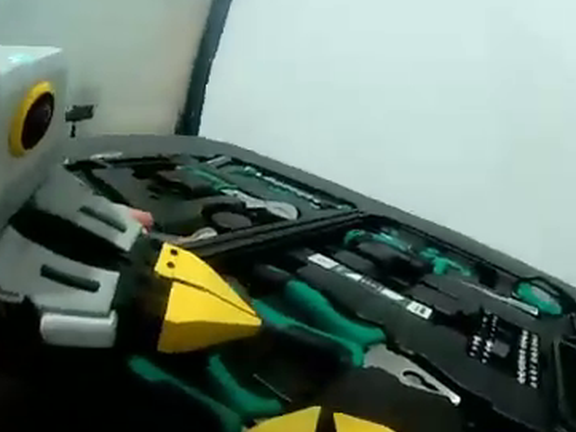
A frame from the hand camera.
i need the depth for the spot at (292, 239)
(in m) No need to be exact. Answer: roughly 0.27 meters
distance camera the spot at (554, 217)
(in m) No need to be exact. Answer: roughly 0.47 meters
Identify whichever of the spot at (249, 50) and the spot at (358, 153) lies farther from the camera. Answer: the spot at (249, 50)
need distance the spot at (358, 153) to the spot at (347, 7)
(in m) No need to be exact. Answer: roughly 0.36 meters
